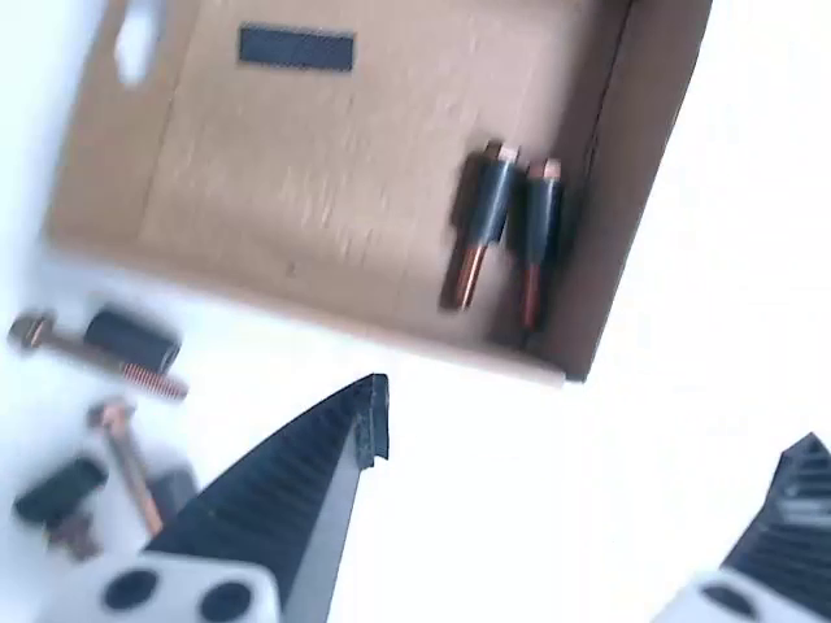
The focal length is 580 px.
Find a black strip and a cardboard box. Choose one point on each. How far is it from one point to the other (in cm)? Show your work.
Black strip: pixel (296, 48), depth ≈ 25.2 cm
Cardboard box: pixel (610, 195), depth ≈ 23.5 cm
Offset across the image ≈ 14.6 cm
Depth offset = 25.2 - 23.5 = 1.7 cm
Distance = sqrt(offset across the image^2 + depth offset^2) = sqrt(14.6^2 + 1.7^2) = 14.7 cm
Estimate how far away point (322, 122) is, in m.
0.26
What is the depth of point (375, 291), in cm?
26.2
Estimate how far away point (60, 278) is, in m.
0.26
